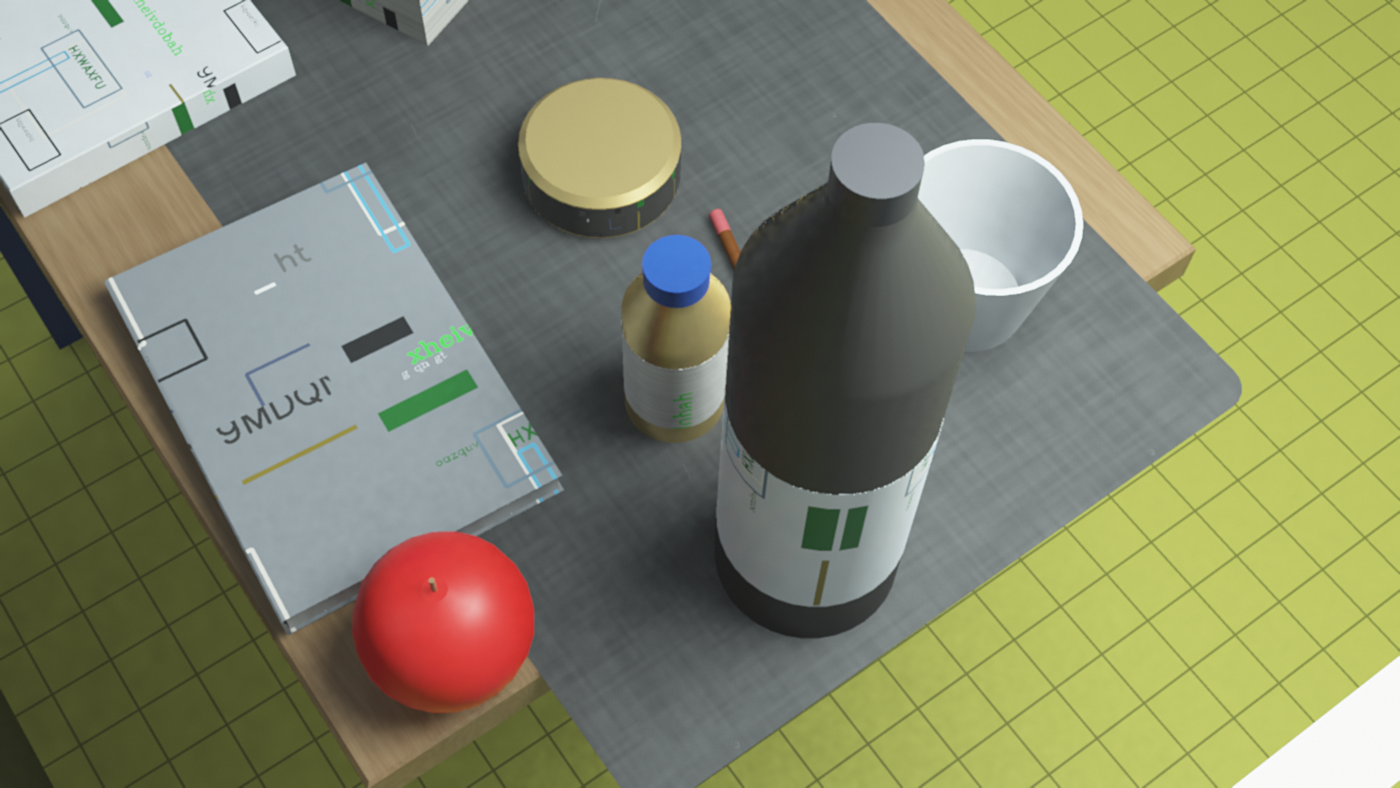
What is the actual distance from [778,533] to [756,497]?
0.023 m

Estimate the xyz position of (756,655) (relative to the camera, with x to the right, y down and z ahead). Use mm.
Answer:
(26, 121, 796)

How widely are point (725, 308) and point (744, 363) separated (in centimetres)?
16.1

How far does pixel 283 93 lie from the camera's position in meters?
0.949

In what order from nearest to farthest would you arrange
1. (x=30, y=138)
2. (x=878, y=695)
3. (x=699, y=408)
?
1. (x=699, y=408)
2. (x=30, y=138)
3. (x=878, y=695)

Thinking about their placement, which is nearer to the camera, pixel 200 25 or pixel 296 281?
pixel 296 281

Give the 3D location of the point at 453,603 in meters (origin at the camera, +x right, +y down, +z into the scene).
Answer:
(-0.104, 0.089, 0.728)

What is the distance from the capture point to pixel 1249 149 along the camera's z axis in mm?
1829

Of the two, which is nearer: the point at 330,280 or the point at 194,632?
the point at 330,280

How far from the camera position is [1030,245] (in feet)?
2.868

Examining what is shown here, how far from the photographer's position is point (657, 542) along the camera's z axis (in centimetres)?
82.3

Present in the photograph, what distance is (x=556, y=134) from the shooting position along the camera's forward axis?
89.5cm

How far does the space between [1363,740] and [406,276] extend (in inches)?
23.16

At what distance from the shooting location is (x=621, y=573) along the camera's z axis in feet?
2.673

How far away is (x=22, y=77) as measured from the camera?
920 millimetres

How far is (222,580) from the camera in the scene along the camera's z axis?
1567mm

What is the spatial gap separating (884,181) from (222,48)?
1.688 ft
